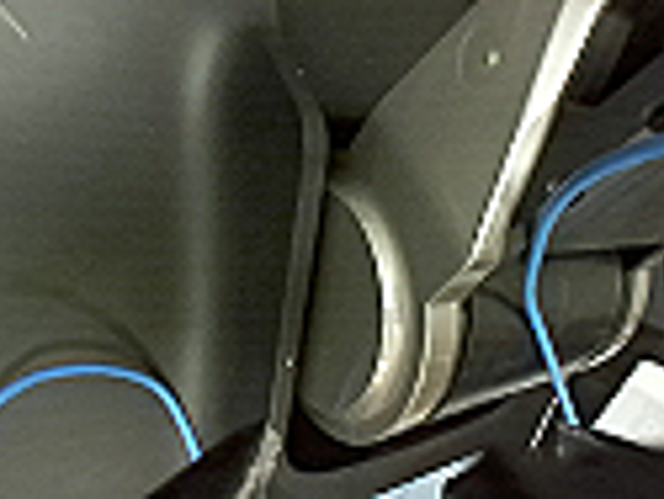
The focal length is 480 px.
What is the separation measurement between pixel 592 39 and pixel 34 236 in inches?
7.81

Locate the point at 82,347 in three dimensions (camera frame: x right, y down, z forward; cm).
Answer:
(-10.0, 3.9, 18.8)

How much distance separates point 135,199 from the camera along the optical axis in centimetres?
18.9

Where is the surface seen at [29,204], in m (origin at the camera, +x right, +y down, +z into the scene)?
(-0.108, -0.016, 0.170)

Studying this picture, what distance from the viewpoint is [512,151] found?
14.3cm

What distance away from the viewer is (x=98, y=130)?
0.178m

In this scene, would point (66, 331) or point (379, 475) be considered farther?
point (379, 475)

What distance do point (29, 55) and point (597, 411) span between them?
2.932 feet

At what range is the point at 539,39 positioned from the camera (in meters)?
0.141

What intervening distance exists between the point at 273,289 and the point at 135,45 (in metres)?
0.107

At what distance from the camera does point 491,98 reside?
0.150 metres

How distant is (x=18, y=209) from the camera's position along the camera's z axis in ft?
0.554

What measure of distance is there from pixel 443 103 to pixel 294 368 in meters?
0.124

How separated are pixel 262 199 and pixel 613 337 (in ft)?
0.625

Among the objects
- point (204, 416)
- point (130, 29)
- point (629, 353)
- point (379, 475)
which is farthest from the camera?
point (629, 353)

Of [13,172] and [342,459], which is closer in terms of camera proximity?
[13,172]

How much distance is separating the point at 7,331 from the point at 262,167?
0.112m

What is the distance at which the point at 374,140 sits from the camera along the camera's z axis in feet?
0.601

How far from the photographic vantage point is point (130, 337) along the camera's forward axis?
198 millimetres

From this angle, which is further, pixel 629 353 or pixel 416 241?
pixel 629 353

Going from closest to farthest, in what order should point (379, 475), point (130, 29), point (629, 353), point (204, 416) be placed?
point (130, 29) → point (204, 416) → point (379, 475) → point (629, 353)

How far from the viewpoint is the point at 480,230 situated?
148 millimetres

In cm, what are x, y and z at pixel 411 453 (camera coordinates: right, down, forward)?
(4.7, 12.0, 27.6)
